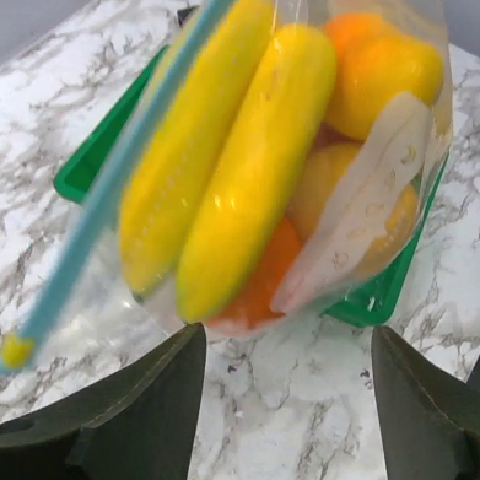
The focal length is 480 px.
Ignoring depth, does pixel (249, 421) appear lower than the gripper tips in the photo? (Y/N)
Y
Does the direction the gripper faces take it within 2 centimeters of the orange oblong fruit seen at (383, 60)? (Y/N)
N
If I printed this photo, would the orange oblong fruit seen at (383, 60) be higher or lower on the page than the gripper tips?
higher
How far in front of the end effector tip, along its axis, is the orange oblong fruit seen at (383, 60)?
~125 millimeters
